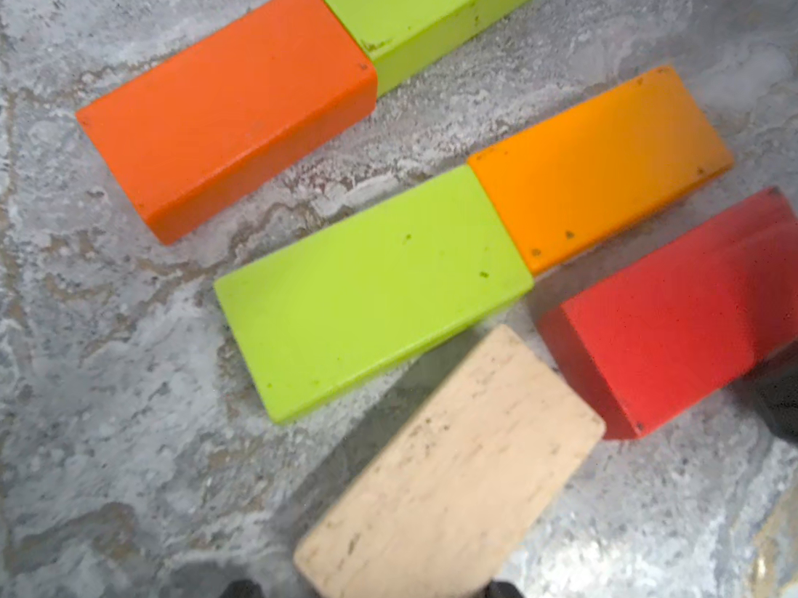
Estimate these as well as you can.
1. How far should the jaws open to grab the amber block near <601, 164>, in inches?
1.0
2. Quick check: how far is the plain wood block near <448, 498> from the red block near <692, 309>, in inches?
2.2
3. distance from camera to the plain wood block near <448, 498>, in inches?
3.3
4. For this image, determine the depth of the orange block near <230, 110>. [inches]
3.8
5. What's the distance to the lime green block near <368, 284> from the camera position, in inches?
3.6
